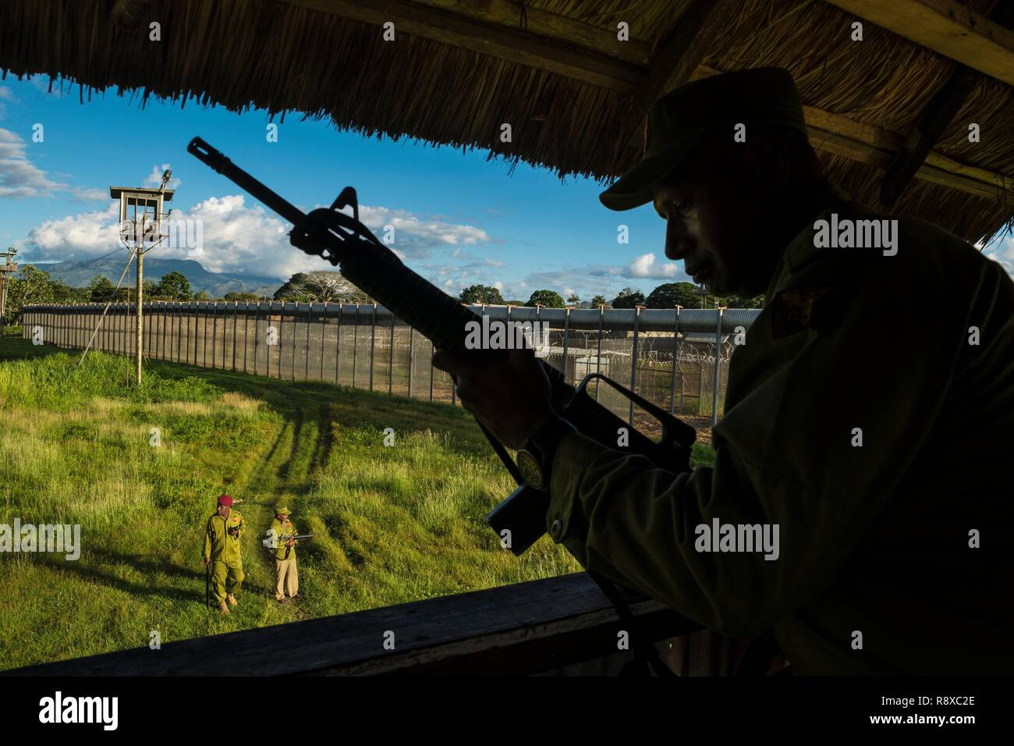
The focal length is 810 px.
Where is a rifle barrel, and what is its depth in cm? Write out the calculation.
Pixel: (244, 181)
Edge pixels: (189, 141), (303, 220)
Span in pixels = √((303 − 189)² + (220 − 141)²) = 139 px
Physical span ≈ 17.4 cm
Depth = focal length × physical span ÷ span in pixels = 810 × 17.4 ÷ 139 = 101.4 cm
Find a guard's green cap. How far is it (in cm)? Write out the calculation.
Pixel: (703, 120)
Edge pixels: (598, 197), (787, 73)
Span in pixels = √((787 − 598)² + (197 − 73)²) = 226 px
Physical span ≈ 23.3 cm
Depth = focal length × physical span ÷ span in pixels = 810 × 23.3 ÷ 226 = 83.5 cm
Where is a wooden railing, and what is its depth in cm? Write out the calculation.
Pixel: (416, 638)
Edge pixels: (11, 674), (690, 623)
Span in pixels = √((690 − 11)² + (674 − 623)²) = 681 px
Physical span ≈ 85.0 cm
Depth = focal length × physical span ÷ span in pixels = 810 × 85.0 ÷ 681 = 101.1 cm
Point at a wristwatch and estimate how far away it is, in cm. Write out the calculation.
Pixel: (541, 452)
Edge pixels: (526, 481), (560, 417)
Span in pixels = √((560 − 526)² + (481 − 417)²) = 72 px
Physical span ≈ 7.4 cm
Depth = focal length × physical span ÷ span in pixels = 810 × 7.4 ÷ 72 = 83.2 cm
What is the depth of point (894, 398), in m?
0.617
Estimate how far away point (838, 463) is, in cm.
61.7
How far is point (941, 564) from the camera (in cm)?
66.3
